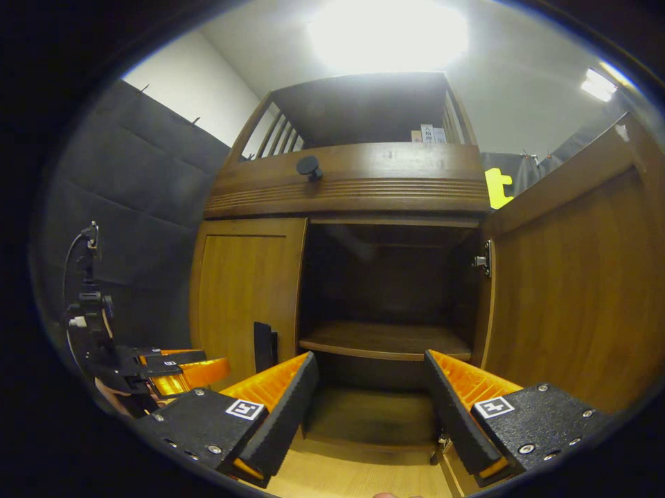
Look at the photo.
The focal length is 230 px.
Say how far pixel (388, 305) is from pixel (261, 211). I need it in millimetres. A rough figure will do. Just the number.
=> 433
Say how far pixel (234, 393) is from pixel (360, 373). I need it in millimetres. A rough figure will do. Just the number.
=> 654
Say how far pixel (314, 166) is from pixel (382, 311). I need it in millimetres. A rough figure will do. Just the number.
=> 466
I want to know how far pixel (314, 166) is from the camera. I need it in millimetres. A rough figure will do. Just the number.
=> 322
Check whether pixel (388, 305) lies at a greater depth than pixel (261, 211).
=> yes
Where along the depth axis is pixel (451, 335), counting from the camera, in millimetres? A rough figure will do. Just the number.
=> 354
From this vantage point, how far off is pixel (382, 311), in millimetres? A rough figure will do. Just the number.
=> 587
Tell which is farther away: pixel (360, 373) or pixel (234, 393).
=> pixel (360, 373)
